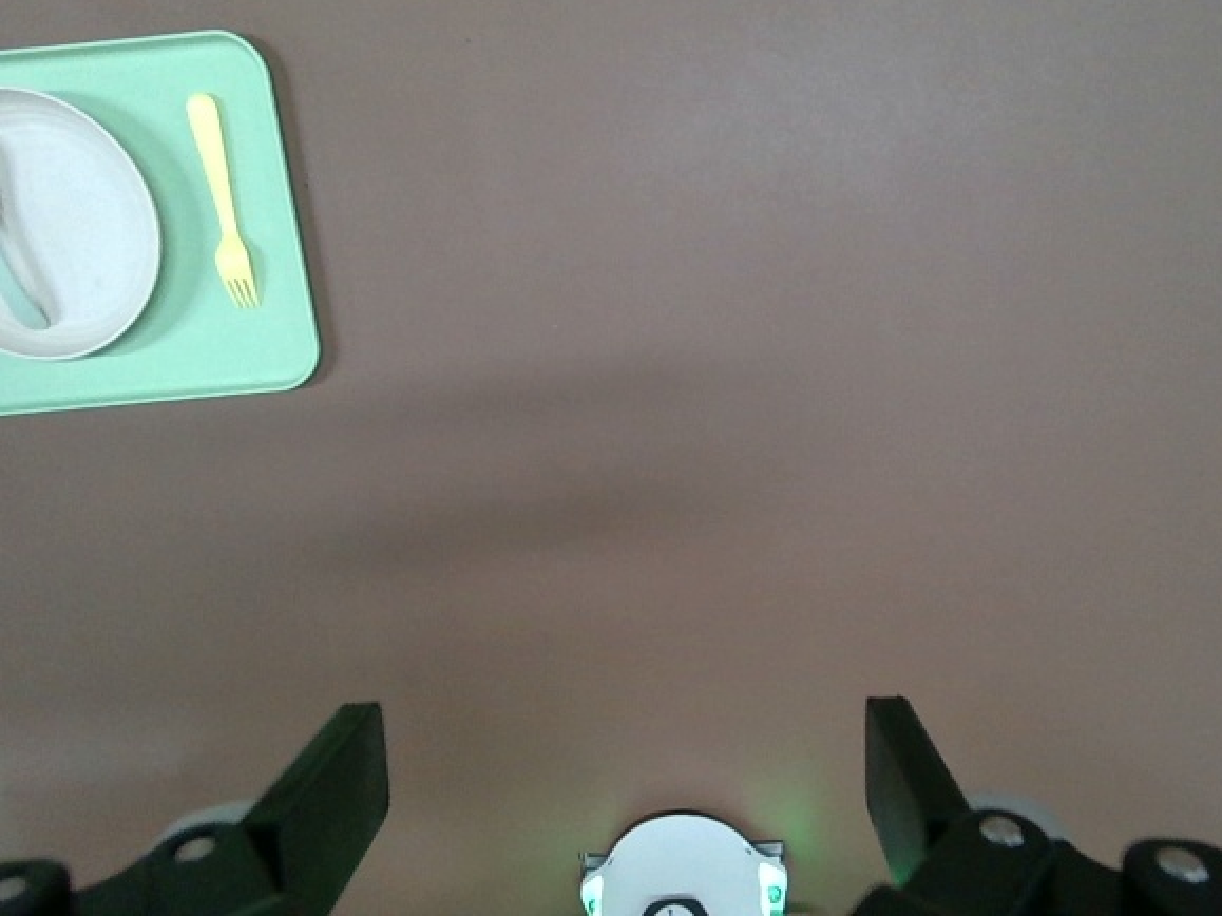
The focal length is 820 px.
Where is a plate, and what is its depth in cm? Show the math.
Pixel: (77, 207)
Edges: (80, 112), (80, 355)
Span in pixels = 355 - 112 = 243 px
True span ~ 18.4 cm
Distance from the camera = focal length * true span / span in pixels = 820 * 18.4 / 243 = 62.1 cm
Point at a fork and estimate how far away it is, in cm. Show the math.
Pixel: (203, 115)
Edges: (197, 93), (242, 306)
Span in pixels = sqrt((242 - 197)**2 + (306 - 93)**2) = 218 px
True span ~ 15.7 cm
Distance from the camera = focal length * true span / span in pixels = 820 * 15.7 / 218 = 59.1 cm
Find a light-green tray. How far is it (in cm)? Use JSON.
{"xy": [195, 347], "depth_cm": 64.3}
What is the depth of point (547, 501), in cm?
67.3
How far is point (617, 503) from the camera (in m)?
0.671
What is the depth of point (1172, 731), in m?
0.706
